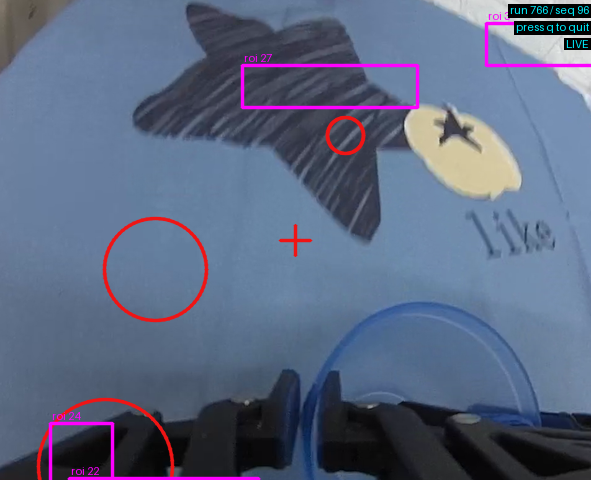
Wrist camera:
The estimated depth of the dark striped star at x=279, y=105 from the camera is 288 mm.
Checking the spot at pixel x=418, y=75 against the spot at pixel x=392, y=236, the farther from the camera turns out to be the spot at pixel x=418, y=75.
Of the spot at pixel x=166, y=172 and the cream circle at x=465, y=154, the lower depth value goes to the spot at pixel x=166, y=172.
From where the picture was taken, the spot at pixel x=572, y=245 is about 316 mm away.
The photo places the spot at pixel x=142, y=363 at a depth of 175 mm.
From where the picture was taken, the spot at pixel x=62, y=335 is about 170 mm away.
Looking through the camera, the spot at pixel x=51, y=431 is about 147 mm away.
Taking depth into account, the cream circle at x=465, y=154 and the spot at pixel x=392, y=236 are 121 mm apart.
